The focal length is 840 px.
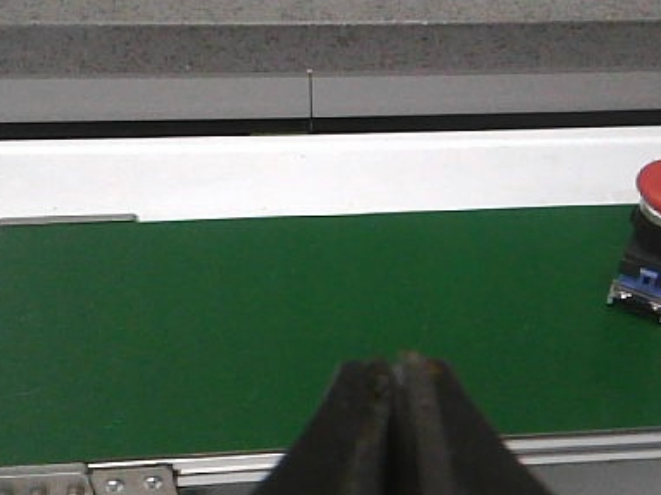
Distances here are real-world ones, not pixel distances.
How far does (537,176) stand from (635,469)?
23.4 centimetres

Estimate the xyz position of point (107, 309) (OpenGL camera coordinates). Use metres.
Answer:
(-0.108, -0.030, -0.425)

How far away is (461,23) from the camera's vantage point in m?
0.57

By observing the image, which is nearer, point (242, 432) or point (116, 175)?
point (242, 432)

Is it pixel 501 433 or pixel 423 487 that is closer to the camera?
pixel 423 487

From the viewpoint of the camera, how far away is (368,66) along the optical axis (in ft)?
1.95

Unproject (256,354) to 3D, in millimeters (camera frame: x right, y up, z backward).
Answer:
(-35, -50, -403)

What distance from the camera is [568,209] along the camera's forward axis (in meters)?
0.47

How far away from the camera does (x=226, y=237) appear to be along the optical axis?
0.46 m

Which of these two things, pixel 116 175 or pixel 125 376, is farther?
pixel 116 175

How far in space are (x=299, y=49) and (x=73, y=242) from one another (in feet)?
0.70

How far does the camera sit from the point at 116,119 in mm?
636

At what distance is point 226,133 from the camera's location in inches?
25.32

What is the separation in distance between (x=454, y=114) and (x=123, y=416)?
362mm

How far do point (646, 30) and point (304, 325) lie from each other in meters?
0.34

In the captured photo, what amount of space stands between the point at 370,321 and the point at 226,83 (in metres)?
0.27

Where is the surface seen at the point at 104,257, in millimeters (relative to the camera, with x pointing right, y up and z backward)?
(-117, -5, -451)

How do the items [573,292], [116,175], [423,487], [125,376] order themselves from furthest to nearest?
1. [116,175]
2. [573,292]
3. [125,376]
4. [423,487]

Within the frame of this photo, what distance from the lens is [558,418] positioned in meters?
0.37

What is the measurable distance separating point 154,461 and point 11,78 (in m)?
0.35

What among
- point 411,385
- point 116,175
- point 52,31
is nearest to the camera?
point 411,385

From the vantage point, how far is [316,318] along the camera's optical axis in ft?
1.37

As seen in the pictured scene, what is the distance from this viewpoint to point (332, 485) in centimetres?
8.3
